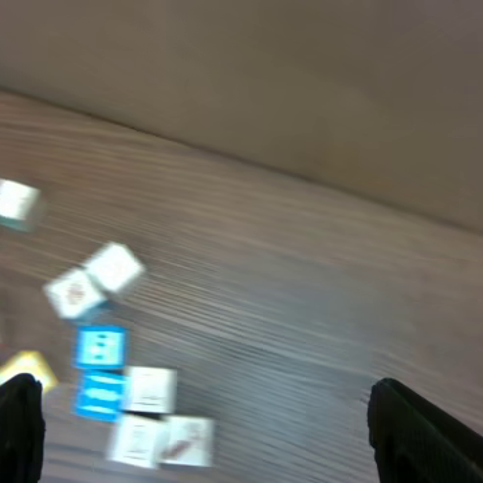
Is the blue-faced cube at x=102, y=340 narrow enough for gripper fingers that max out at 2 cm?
no
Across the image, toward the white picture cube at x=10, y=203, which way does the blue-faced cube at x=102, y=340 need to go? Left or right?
left
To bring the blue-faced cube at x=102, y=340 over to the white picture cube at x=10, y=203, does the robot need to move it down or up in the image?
up
